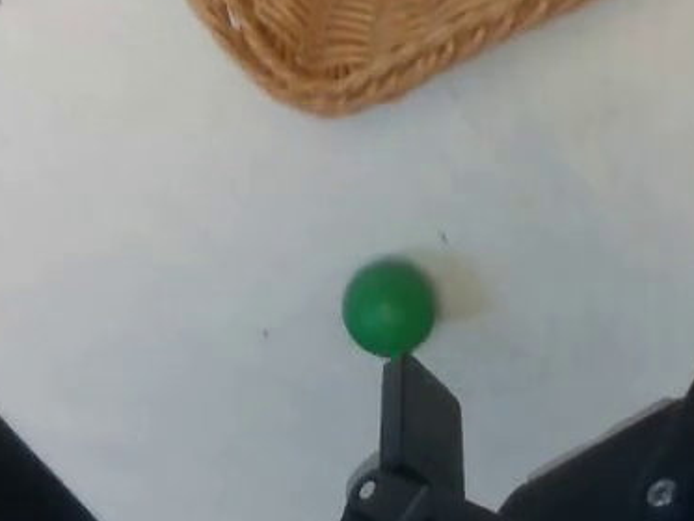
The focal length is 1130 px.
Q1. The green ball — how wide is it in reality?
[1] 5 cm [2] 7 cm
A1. 1

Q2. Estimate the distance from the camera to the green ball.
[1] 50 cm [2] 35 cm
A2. 1

